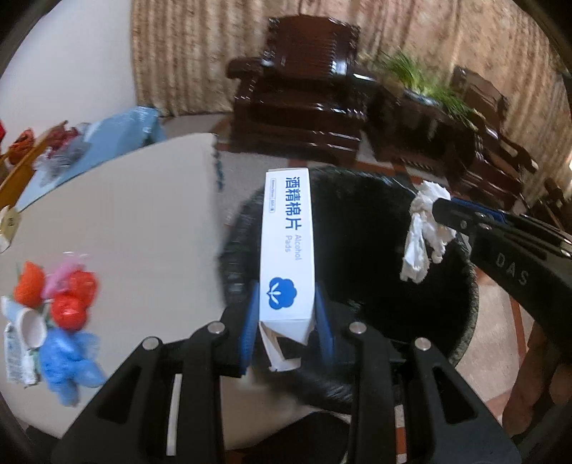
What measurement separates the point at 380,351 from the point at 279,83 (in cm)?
180.6

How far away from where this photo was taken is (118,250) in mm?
255

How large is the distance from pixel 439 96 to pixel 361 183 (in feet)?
4.855

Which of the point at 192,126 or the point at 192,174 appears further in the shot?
the point at 192,126

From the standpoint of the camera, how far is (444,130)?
1313 millimetres

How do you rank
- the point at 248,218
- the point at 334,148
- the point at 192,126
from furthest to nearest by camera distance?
the point at 192,126 → the point at 334,148 → the point at 248,218

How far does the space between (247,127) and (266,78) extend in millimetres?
468

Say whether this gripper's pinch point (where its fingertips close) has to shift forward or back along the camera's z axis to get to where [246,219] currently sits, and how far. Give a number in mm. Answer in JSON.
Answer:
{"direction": "forward", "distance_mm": 132}

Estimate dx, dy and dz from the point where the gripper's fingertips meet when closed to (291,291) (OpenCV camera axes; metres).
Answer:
(0.002, -0.005, -0.019)

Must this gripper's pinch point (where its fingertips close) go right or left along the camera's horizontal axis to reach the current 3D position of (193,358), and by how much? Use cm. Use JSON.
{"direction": "left", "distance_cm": 3.0}

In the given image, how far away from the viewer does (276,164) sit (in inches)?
50.76

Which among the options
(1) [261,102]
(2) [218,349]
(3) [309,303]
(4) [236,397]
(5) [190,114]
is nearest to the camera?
(2) [218,349]

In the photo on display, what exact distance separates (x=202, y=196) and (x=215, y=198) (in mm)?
26

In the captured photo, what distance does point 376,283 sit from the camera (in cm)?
42.3

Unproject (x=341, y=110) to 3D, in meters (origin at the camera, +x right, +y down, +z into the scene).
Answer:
(0.305, -0.694, 1.067)

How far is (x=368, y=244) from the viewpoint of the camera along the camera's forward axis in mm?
400

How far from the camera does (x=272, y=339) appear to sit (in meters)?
0.108

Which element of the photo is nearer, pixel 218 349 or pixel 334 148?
pixel 218 349

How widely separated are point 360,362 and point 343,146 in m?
1.298

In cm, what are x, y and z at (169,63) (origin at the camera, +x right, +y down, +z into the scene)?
(-118.3, -172.7, 146.2)

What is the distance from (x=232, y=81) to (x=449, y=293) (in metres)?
2.254

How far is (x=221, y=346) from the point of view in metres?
0.070

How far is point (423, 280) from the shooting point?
0.319 m

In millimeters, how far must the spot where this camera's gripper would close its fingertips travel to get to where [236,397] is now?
134

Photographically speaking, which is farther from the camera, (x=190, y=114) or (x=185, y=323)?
(x=190, y=114)

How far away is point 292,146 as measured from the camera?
1.391 meters

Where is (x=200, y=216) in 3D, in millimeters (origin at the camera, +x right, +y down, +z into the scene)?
(-128, -27, 306)
